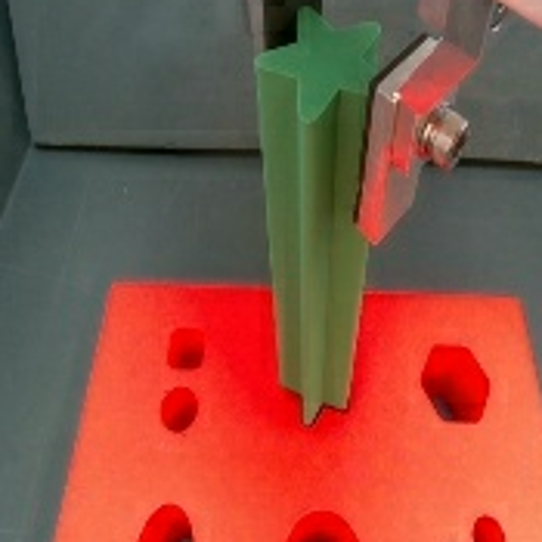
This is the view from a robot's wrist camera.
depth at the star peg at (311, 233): 0.14 metres
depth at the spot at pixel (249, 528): 0.22 metres
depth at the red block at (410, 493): 0.22 metres
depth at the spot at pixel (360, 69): 0.13 metres
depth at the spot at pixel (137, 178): 0.38 metres
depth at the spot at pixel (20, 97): 0.39 metres
